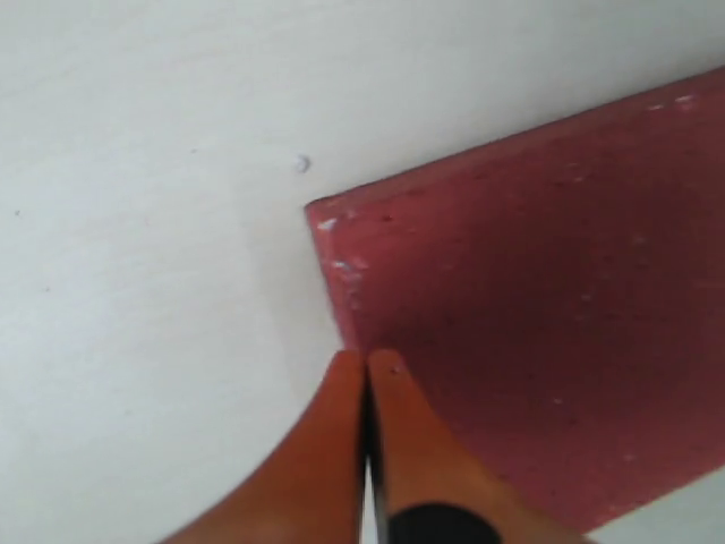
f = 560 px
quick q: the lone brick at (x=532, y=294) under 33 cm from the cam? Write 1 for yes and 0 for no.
1
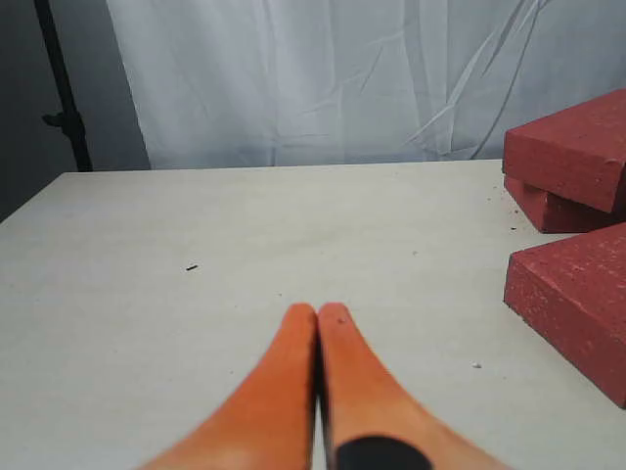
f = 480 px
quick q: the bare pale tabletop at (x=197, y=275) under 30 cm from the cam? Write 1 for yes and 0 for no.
0
